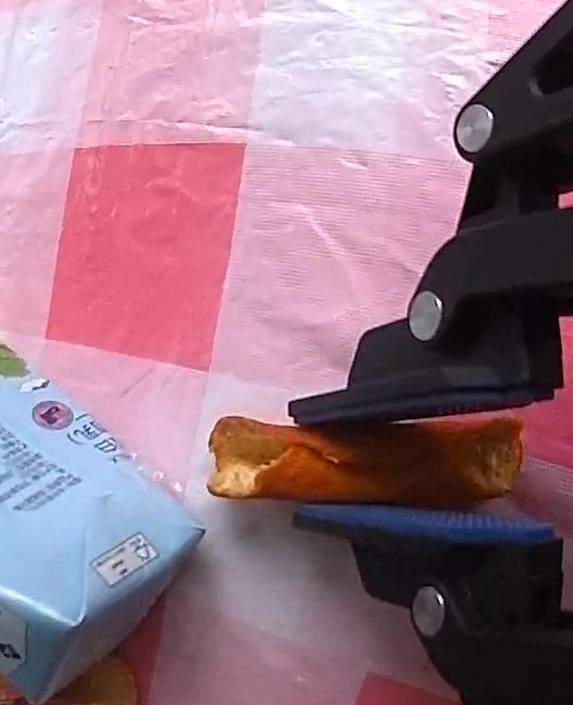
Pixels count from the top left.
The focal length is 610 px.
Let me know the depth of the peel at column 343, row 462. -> approx. 11.0 centimetres
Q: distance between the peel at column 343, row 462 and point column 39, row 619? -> approx. 6.2 centimetres
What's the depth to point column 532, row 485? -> approx. 11.3 centimetres
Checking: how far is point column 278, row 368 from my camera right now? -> approx. 13.5 centimetres
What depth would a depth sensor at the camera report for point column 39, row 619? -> approx. 9.3 centimetres
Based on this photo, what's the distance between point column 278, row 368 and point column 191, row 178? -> approx. 5.2 centimetres
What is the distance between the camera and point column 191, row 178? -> approx. 14.4 centimetres
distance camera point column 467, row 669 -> approx. 6.7 centimetres
